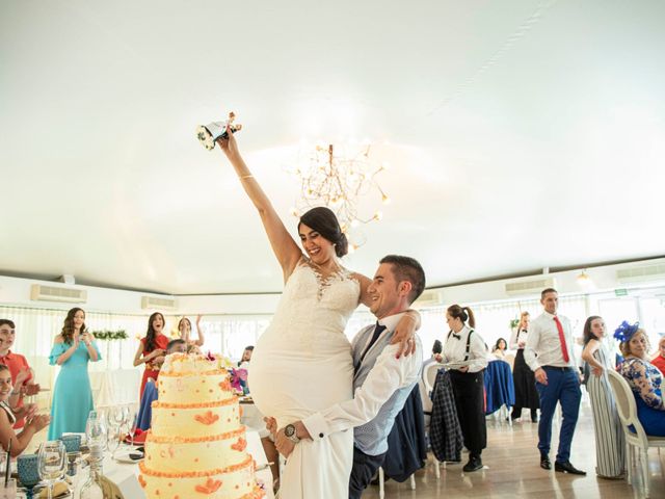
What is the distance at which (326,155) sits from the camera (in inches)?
242

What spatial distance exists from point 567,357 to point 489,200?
124 inches

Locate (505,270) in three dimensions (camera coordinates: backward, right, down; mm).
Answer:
(-11094, 3706, 456)

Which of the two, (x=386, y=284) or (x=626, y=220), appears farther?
(x=626, y=220)

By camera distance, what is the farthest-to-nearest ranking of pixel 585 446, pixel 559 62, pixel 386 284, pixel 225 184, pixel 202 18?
pixel 225 184
pixel 585 446
pixel 559 62
pixel 202 18
pixel 386 284

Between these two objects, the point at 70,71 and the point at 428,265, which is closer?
the point at 70,71

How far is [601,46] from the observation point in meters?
3.47

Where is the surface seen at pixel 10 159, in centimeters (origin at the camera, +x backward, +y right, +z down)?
(-511, -317, -89)

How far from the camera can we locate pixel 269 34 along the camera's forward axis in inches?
129

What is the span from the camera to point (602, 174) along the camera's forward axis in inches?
242

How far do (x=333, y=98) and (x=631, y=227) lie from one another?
5.91 metres

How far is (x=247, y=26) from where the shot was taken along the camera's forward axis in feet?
10.4

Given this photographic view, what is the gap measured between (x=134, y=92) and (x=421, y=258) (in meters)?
7.55

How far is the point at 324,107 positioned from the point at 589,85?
84.6 inches

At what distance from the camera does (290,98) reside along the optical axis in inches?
168

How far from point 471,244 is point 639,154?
411cm

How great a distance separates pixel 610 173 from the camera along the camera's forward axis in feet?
20.1

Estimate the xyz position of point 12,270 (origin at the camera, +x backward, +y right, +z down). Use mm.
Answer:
(-9305, -5741, 383)

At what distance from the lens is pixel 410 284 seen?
6.40ft

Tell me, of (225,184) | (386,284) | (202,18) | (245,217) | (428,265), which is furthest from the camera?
(428,265)

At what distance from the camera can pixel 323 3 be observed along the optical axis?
3010 mm

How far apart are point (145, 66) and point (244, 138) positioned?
1.76m

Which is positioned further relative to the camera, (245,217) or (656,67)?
(245,217)
